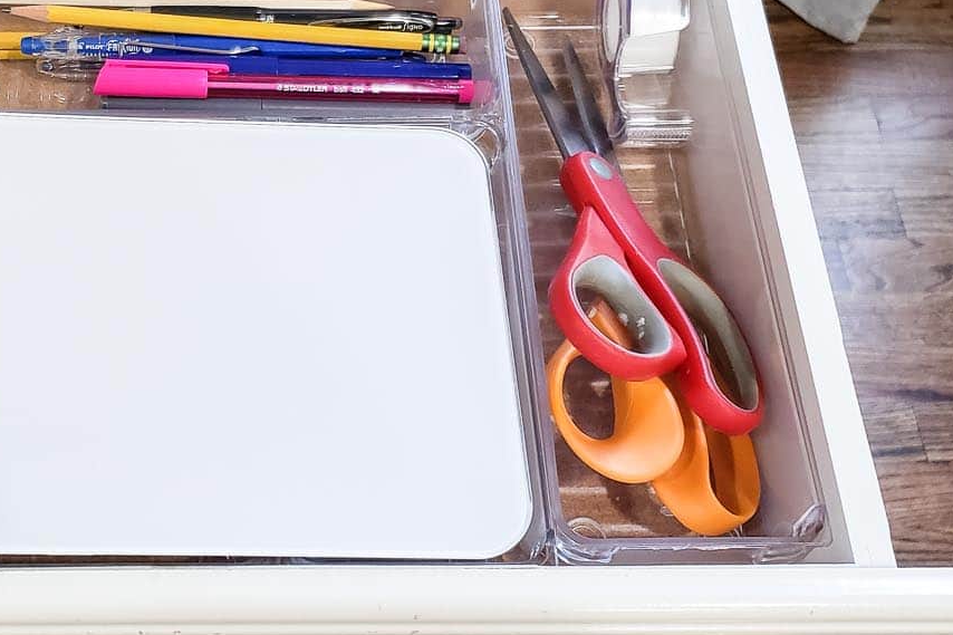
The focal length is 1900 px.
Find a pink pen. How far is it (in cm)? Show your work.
Position in the image: (263, 86)
Edges: (95, 78), (472, 93)
Size in the image = sqrt((472 - 95)**2 + (93 - 78)**2) = 377 px
Actual size ~ 13.1 cm
Depth = focal length * actual size / size in the image = 1900 * 13.1 / 377 = 66.0 cm
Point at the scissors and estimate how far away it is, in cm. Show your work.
Position in the image: (636, 271)
Edges: (502, 12), (729, 433)
Size in the image = sqrt((729 - 502)**2 + (433 - 12)**2) = 478 px
Actual size ~ 15.5 cm
Depth = focal length * actual size / size in the image = 1900 * 15.5 / 478 = 61.6 cm
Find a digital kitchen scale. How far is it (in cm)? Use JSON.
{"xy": [133, 342], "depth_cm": 57.5}
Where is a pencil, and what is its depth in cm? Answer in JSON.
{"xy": [246, 27], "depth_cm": 67.5}
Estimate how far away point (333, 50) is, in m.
0.672
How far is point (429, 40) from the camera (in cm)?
67.4
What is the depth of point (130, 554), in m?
0.546
